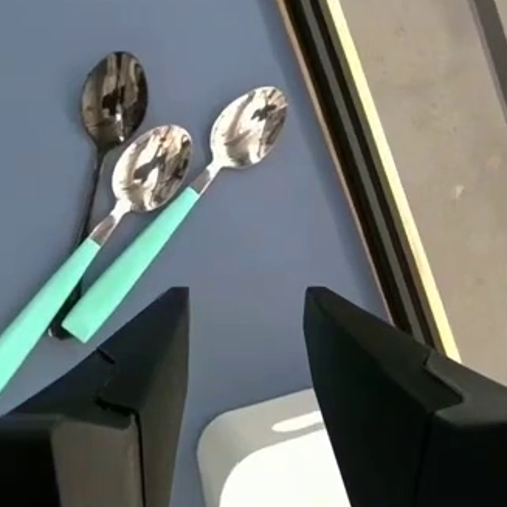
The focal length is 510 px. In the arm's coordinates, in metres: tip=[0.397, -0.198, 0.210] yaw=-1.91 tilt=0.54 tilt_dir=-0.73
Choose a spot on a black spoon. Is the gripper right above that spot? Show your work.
Black spoon: at (112, 95)
Where the gripper would land: (153, 307)
Error right in the image ≈ -0.028 m
Error up in the image ≈ 0.123 m
Image right, in the arm's axes = (cos(yaw), sin(yaw)) = (cos(-1.91), sin(-1.91)) = (-0.333, -0.943)
Image up, in the arm's axes = (-sin(yaw), cos(yaw)) = (0.943, -0.333)
Move = error right × image right + error up × image up = -0.028 × (-0.333, -0.943) + 0.123 × (0.943, -0.333) = (0.125, -0.015) m
Target = tip + move = (0.397, -0.198) + (0.125, -0.015) = (0.522, -0.213) m
Length of the move = √(0.125² + (-0.015)²) = 0.126 m
Lined up (within 0.02 m)? 0.126 ≥ 0.02, so no
